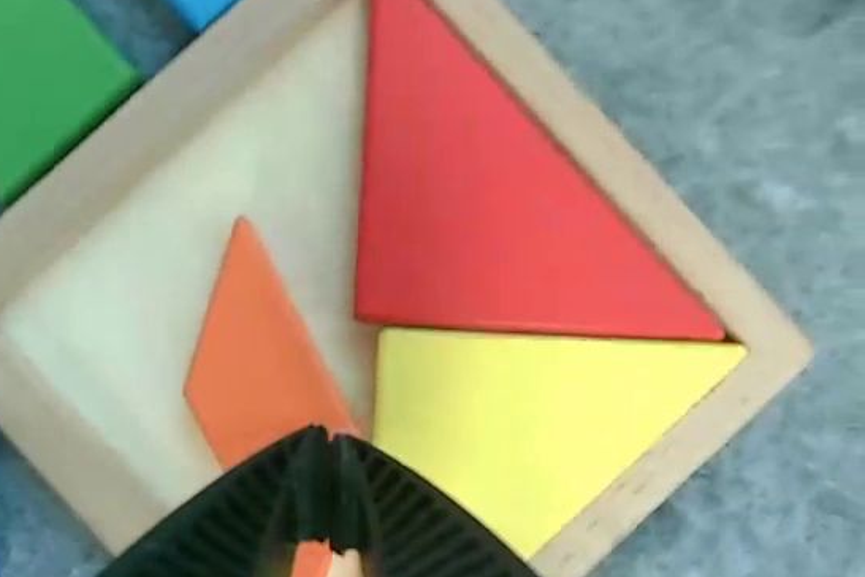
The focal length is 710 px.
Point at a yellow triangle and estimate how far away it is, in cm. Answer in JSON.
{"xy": [533, 427], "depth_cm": 13.2}
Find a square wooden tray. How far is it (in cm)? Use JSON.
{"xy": [59, 236], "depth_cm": 13.3}
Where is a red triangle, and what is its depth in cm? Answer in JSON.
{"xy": [485, 219], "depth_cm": 13.4}
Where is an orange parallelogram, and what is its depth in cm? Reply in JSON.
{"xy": [255, 352], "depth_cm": 13.6}
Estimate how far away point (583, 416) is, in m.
0.13
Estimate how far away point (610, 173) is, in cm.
13.5
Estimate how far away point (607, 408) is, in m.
0.13
